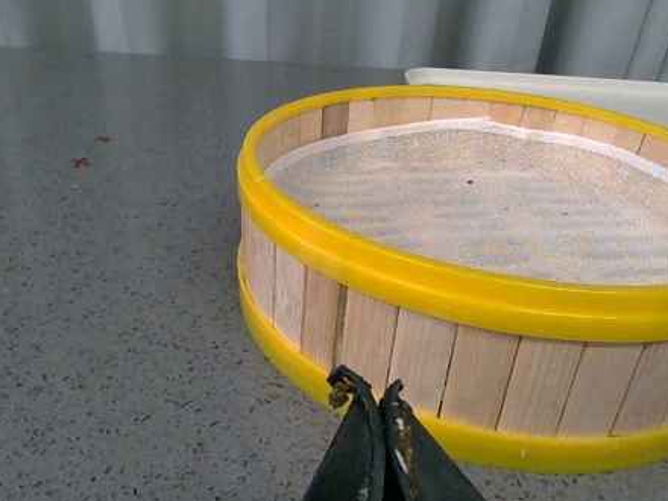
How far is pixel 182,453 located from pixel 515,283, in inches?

about 4.4 inches

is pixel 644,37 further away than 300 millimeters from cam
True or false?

true

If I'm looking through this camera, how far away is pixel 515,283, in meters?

about 0.161 meters

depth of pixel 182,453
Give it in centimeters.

about 18.3 centimeters

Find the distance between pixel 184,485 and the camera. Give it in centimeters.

about 17.3 centimeters

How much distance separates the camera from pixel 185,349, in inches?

about 9.0 inches

